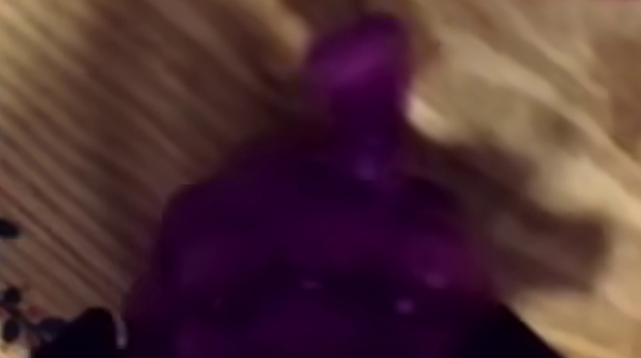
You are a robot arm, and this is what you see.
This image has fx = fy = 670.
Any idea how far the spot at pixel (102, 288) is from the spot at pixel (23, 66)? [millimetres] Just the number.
53
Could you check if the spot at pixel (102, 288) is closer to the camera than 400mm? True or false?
true
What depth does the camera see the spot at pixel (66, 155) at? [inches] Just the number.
5.3
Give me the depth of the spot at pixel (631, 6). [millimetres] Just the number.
121
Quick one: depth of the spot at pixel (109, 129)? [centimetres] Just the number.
13.4
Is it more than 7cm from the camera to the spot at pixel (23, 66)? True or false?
true
